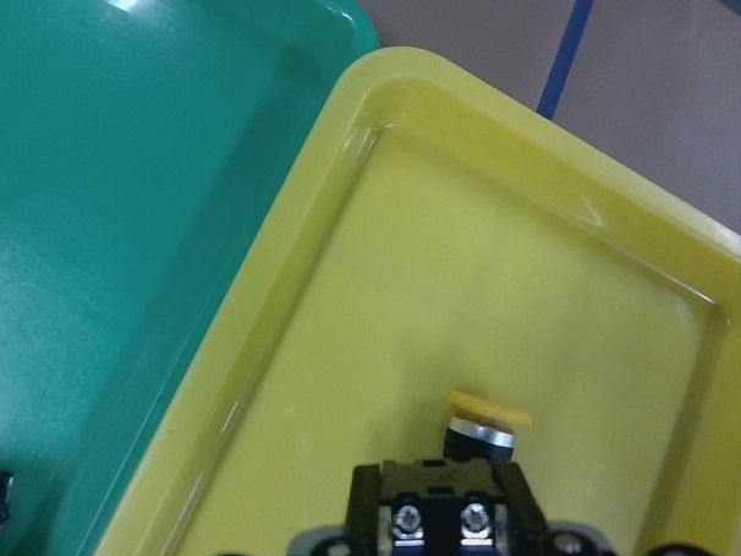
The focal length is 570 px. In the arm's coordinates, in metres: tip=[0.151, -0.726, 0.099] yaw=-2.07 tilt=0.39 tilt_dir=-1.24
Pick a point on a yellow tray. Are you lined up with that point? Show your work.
Yellow tray: pixel (446, 245)
Spot straight below the gripper: (366, 462)
Offset right in the picture ≈ 0.038 m
Offset up in the picture ≈ 0.097 m
Picture right, in the arm's axes = (cos(yaw), sin(yaw)) = (cos(-2.07), sin(-2.07)) = (-0.479, -0.878)
Picture up, in the arm's axes = (-sin(yaw), cos(yaw)) = (0.878, -0.479)
Move = offset right × picture right + offset up × picture up = 0.038 × (-0.479, -0.878) + 0.097 × (0.878, -0.479) = (0.067, -0.080) m
New position = tip + move = (0.151, -0.726) + (0.067, -0.080) = (0.218, -0.806) m
Distance to move = √(0.067² + (-0.080)²) = 0.104 m
Lined up (within 0.02 m)? 0.104 ≥ 0.02, so no
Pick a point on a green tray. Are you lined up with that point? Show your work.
Green tray: pixel (159, 116)
Spot straight below the gripper: (366, 462)
Offset right in the picture ≈ -0.091 m
Offset up in the picture ≈ 0.148 m
Picture right, in the arm's axes = (cos(yaw), sin(yaw)) = (cos(-2.07), sin(-2.07)) = (-0.479, -0.878)
Picture up, in the arm's axes = (-sin(yaw), cos(yaw)) = (0.878, -0.479)
Move = offset right × picture right + offset up × picture up = -0.091 × (-0.479, -0.878) + 0.148 × (0.878, -0.479) = (0.174, 0.009) m
New position = tip + move = (0.151, -0.726) + (0.174, 0.009) = (0.325, -0.717) m
Distance to move = √(0.174² + 0.009²) = 0.174 m
Lined up (within 0.02 m)? 0.174 ≥ 0.02, so no
